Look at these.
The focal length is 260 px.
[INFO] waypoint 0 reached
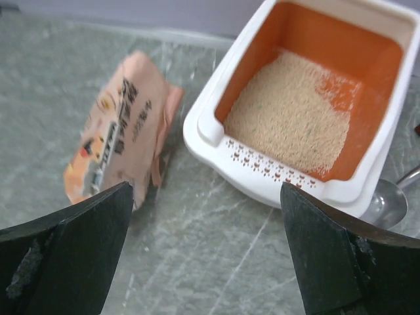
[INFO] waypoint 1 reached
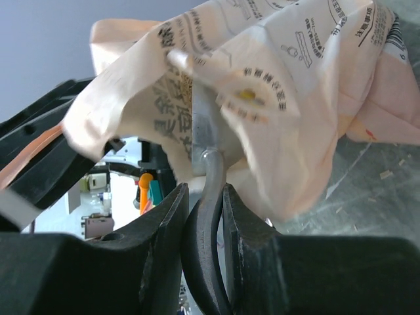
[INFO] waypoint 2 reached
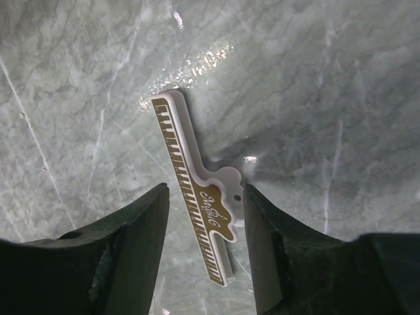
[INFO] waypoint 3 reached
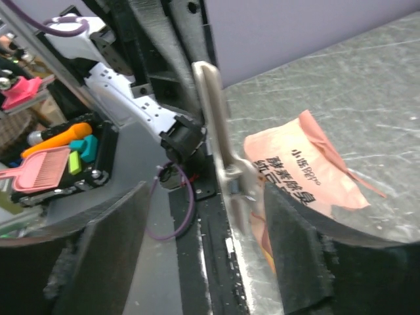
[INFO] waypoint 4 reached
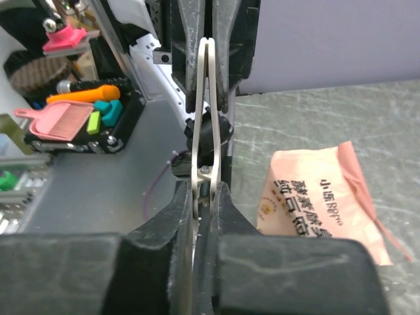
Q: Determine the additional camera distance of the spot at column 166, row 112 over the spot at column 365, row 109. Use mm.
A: 130
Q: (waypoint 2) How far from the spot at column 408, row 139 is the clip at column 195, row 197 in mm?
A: 120
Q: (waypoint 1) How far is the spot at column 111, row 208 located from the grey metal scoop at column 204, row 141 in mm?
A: 2748
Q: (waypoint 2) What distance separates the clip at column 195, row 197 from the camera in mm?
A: 168
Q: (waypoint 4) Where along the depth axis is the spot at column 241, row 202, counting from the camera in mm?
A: 542
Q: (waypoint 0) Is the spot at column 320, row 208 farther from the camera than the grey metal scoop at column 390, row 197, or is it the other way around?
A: grey metal scoop at column 390, row 197
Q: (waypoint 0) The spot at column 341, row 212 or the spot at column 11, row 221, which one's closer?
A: spot at column 341, row 212
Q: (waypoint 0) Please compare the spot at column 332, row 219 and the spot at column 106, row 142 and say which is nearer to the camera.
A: spot at column 332, row 219
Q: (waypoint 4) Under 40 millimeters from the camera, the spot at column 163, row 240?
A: no
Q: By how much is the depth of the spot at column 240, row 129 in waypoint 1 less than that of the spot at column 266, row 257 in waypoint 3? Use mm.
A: 280
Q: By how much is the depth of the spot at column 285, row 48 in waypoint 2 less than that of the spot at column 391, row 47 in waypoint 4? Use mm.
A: 538
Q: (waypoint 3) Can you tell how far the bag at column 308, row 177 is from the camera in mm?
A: 364
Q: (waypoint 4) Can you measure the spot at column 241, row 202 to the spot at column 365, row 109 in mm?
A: 401
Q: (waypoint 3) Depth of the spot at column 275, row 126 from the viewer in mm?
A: 640
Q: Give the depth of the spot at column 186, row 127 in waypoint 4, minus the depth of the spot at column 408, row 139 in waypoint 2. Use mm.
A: 380
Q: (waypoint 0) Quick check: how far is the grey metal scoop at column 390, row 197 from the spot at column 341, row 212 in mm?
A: 431
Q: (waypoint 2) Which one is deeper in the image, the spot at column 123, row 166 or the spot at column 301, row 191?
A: spot at column 123, row 166
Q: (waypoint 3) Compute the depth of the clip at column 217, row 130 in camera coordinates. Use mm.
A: 157
